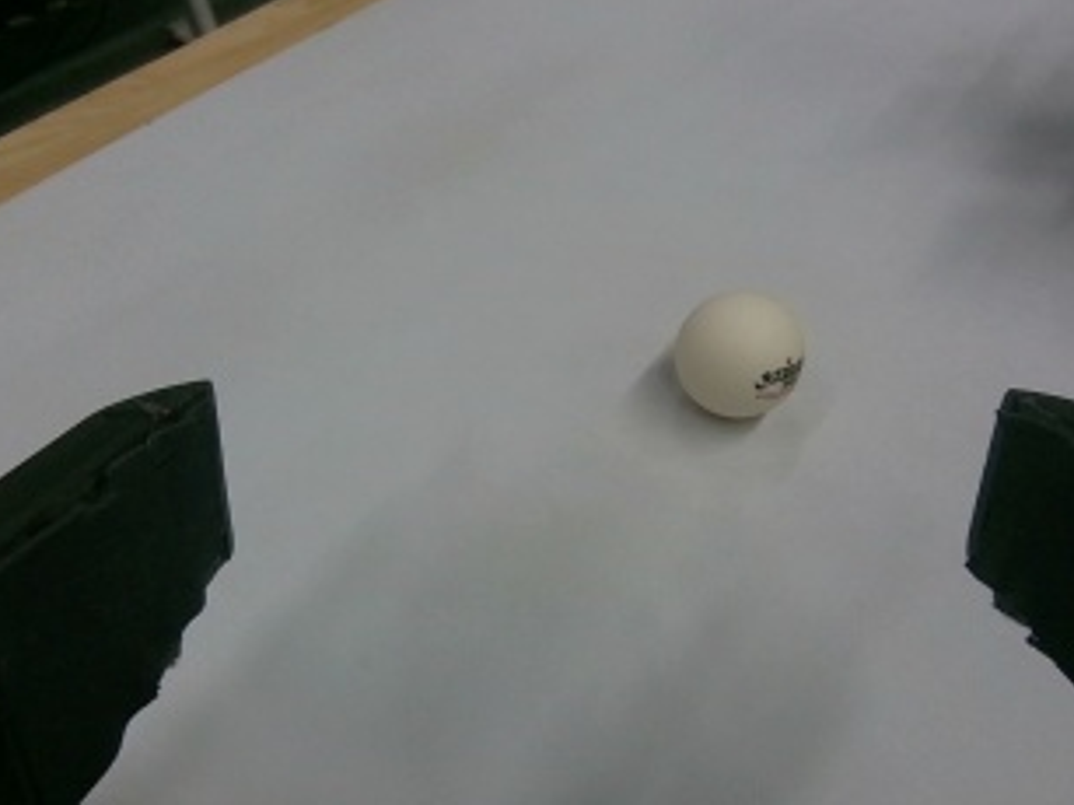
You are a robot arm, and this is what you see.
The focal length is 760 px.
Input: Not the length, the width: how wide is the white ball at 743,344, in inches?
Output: 1.5 inches
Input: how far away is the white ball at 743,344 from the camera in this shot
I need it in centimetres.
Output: 22.4 centimetres
